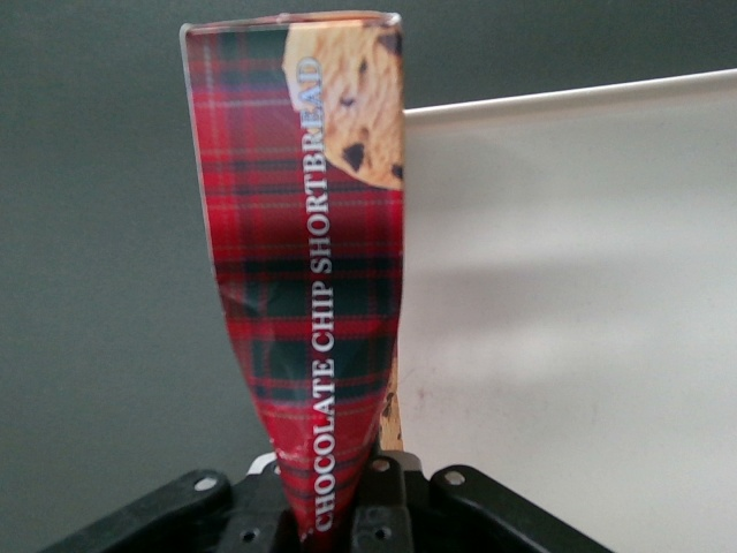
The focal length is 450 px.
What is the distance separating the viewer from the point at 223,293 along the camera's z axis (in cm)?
9.0

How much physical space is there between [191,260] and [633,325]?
22.6cm

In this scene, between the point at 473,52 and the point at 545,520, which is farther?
the point at 473,52

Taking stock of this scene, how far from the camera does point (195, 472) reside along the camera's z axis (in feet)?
0.363

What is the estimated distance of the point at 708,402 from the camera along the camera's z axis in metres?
0.213

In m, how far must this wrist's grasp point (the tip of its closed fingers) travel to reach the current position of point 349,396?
0.074

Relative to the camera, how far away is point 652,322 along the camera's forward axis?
213mm

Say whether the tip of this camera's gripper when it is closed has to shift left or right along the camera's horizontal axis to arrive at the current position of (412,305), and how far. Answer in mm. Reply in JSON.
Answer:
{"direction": "right", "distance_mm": 33}

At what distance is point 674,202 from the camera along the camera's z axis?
0.207 metres

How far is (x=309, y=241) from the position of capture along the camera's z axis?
0.293 feet

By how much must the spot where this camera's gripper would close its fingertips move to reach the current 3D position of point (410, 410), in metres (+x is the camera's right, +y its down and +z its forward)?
(0.032, 0.014, 0.068)

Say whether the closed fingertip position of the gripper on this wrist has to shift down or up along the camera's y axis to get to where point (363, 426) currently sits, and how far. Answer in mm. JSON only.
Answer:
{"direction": "up", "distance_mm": 21}

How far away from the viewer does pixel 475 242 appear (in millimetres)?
219

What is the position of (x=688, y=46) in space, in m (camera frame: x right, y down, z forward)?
(0.142, -0.106, 0.200)

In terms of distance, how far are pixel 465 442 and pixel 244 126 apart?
197 mm

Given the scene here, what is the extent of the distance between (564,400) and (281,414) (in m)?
0.175

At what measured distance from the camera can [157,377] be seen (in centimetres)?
24.6

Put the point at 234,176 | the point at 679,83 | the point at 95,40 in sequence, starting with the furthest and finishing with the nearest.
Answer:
the point at 95,40
the point at 679,83
the point at 234,176

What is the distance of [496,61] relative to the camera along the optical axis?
0.689ft

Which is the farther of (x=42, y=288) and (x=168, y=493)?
(x=42, y=288)

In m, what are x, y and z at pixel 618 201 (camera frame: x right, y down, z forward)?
(0.117, -0.039, 0.210)

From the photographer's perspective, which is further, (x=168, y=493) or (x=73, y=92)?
(x=73, y=92)

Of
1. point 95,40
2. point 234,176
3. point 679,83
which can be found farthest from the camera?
point 95,40

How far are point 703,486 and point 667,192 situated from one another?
0.144 meters

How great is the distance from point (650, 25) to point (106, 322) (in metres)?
0.309

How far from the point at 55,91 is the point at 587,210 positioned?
0.282 metres

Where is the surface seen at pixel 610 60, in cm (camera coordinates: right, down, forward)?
(11.0, -10.2, 20.4)
